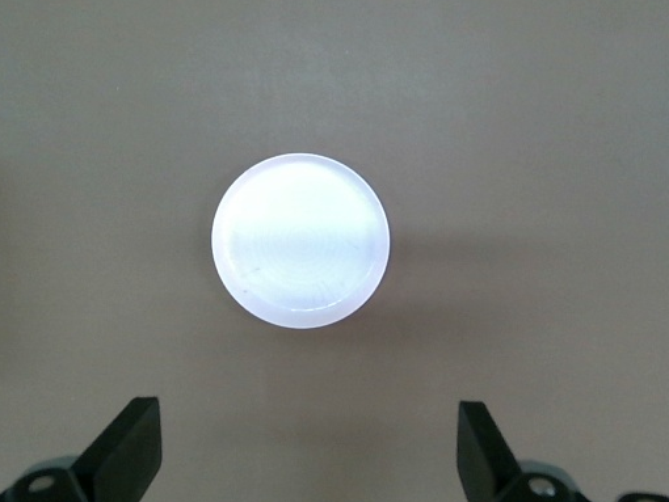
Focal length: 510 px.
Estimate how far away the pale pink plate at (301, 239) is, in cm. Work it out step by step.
Physical size ≈ 18.6 cm
Edges: (211, 241), (390, 241)
Size in the image = 390 - 211 = 179 px
Distance from the camera = focal length · physical size / size in the image = 510 · 18.6 / 179 = 53.0 cm
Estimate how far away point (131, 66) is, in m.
0.52
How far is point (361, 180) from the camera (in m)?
0.52
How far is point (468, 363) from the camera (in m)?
0.56
